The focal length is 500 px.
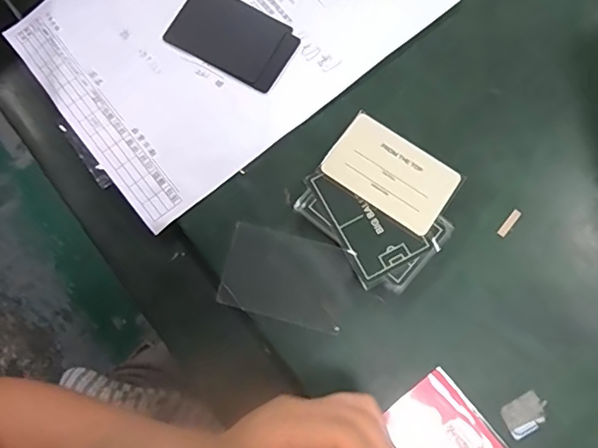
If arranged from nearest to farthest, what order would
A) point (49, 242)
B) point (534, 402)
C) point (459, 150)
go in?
point (534, 402), point (459, 150), point (49, 242)

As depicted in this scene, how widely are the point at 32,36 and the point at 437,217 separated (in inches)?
13.16

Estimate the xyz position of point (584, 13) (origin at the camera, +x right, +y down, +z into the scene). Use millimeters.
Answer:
(222, -164, 393)

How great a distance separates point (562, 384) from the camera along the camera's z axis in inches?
13.15

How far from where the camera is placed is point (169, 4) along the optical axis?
1.295ft

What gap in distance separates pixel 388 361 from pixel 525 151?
0.600ft

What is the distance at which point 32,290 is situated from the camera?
1.14 meters

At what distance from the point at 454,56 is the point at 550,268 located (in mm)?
172

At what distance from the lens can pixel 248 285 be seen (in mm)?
349

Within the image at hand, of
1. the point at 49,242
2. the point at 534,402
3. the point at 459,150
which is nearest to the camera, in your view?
the point at 534,402

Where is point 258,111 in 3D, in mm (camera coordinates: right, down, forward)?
(-30, -84, 378)

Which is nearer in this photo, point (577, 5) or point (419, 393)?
point (419, 393)

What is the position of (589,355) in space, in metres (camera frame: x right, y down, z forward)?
(0.194, 0.088, 0.337)

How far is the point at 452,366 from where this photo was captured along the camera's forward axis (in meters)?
0.34

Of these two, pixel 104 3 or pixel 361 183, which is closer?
pixel 361 183

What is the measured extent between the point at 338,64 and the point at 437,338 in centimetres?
21.4

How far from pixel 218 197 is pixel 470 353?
20.5 cm

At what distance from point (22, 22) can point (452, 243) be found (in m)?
0.36

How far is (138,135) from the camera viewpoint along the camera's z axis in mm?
371

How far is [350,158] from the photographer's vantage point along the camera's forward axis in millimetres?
349

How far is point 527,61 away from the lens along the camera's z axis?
0.39 m

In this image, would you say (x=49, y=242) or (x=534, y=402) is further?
(x=49, y=242)

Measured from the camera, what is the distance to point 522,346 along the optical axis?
0.34 metres
